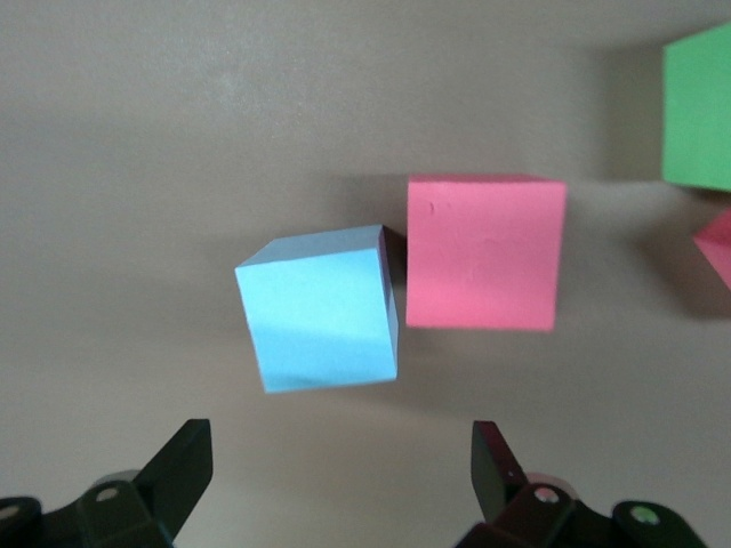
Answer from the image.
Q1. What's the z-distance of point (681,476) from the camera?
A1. around 26.2 centimeters

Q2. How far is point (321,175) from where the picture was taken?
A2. around 22.6 centimeters

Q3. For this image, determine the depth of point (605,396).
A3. around 25.1 centimeters

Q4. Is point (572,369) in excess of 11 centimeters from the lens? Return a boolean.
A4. true

